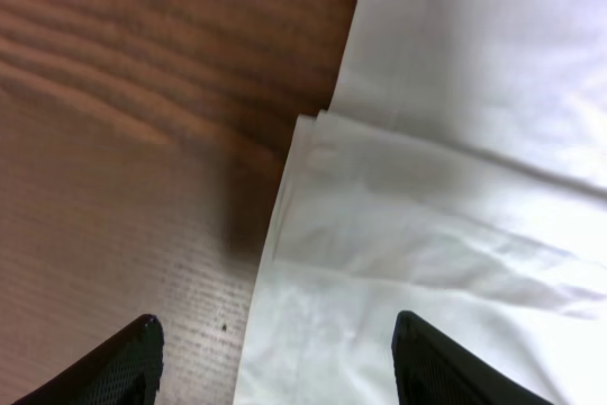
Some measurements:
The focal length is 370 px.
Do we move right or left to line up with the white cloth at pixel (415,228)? Right.
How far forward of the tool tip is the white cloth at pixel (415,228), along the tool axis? 5.7 cm.
